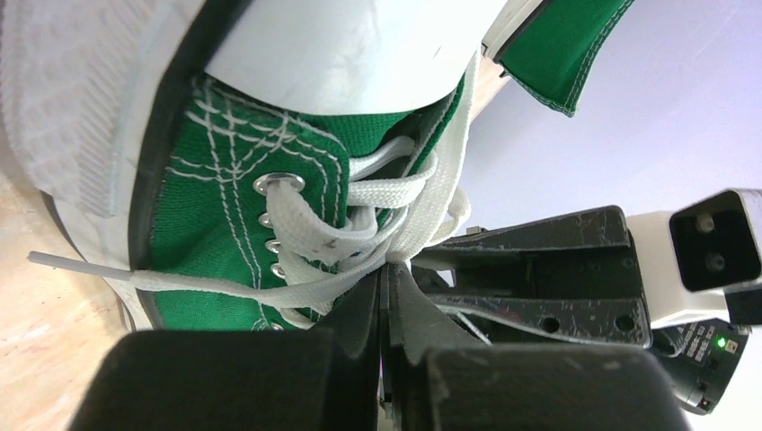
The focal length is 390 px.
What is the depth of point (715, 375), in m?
0.22
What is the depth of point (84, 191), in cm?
6.3
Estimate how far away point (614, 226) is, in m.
0.20
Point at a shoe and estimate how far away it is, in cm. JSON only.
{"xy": [236, 201], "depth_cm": 7.6}
